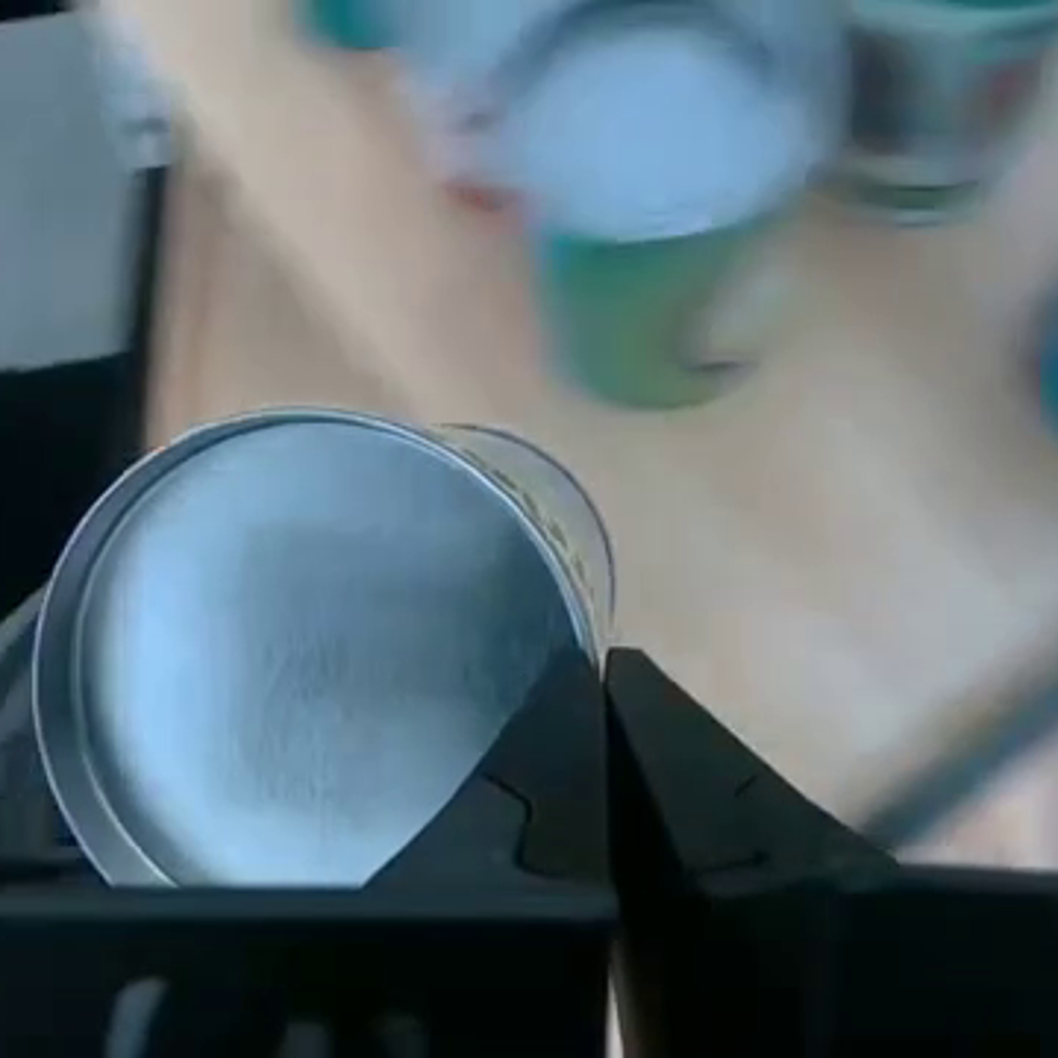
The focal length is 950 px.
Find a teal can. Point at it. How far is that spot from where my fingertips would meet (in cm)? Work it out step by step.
Where the fingertips would meet: pixel (590, 693), depth ~ 10.9 cm
Teal can: pixel (662, 127), depth ~ 18.9 cm
Ahead = object depth - fingertip depth = 18.9 - 10.9 = 8.0 cm
Right of the fingertips ~ 2.2 cm
Down from the fingertips ~ -9.9 cm
Straight-line distance = sqrt(ahead**2 + right**2 + down**2) = sqrt(8.0**2 + 2.2**2 + (-9.9)**2) = 12.9 cm
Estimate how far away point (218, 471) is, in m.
0.118
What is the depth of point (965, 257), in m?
0.251
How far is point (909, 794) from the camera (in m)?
0.218
